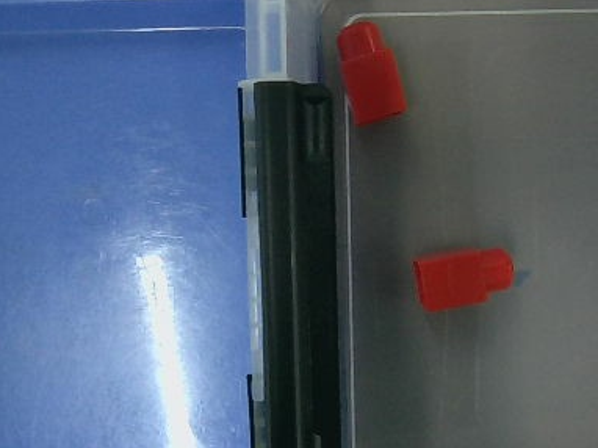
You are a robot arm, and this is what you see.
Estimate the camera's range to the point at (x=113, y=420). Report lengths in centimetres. 47.5 centimetres
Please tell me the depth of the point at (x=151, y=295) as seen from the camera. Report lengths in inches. 18.5 inches
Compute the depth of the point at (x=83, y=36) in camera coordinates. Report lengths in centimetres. 46.0 centimetres
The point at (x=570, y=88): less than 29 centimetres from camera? no
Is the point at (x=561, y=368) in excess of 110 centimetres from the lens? no
